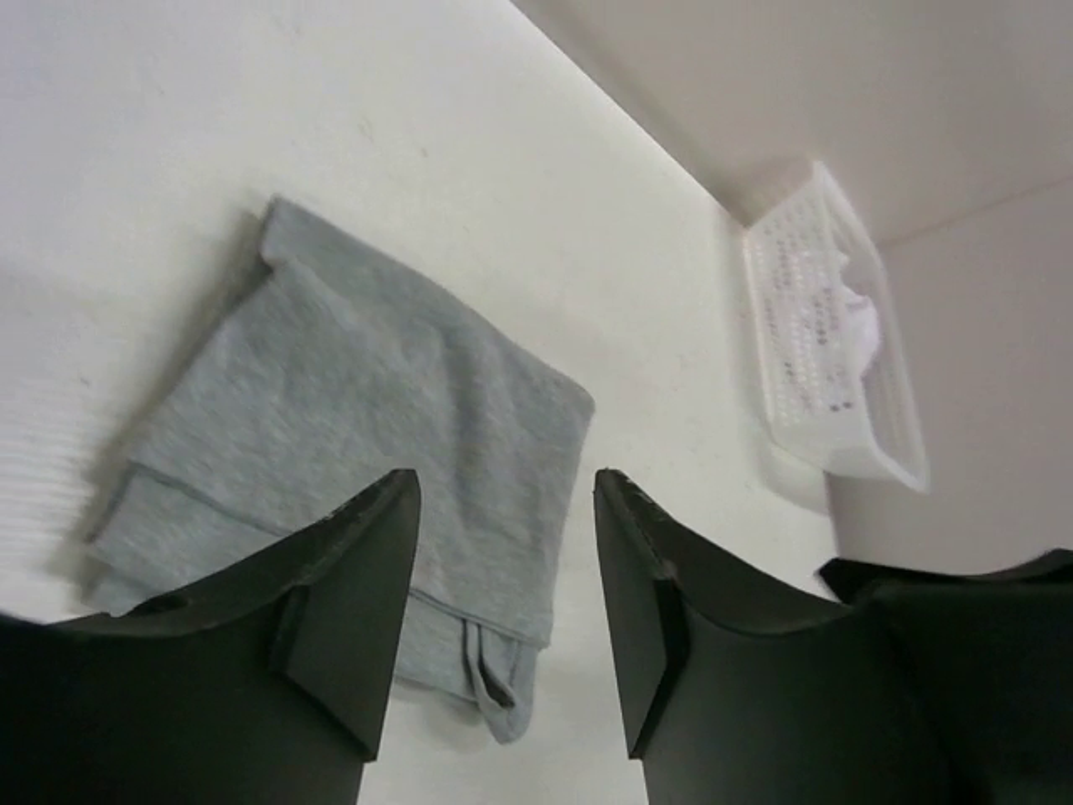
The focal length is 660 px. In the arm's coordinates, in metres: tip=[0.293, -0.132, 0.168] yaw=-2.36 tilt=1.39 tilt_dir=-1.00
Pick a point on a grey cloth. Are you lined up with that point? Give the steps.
Grey cloth: pixel (347, 369)
Going straight down, the gripper lands at: (203, 568)
Gap right in the picture ≈ 0.029 m
Gap up in the picture ≈ 0.081 m
Picture right, in the arm's axes = (cos(yaw), sin(yaw)) = (cos(-2.36), sin(-2.36)) = (-0.710, -0.704)
Picture up, in the arm's axes = (-sin(yaw), cos(yaw)) = (0.704, -0.710)
Move = gap right × picture right + gap up × picture up = 0.029 × (-0.710, -0.704) + 0.081 × (0.704, -0.710) = (0.036, -0.078) m
Target = tip + move = (0.293, -0.132) + (0.036, -0.078) = (0.329, -0.210) m
Length of the move = √(0.036² + (-0.078)²) = 0.086 m
Lined up (within 0.02 m)? 0.086 ≥ 0.02, so no
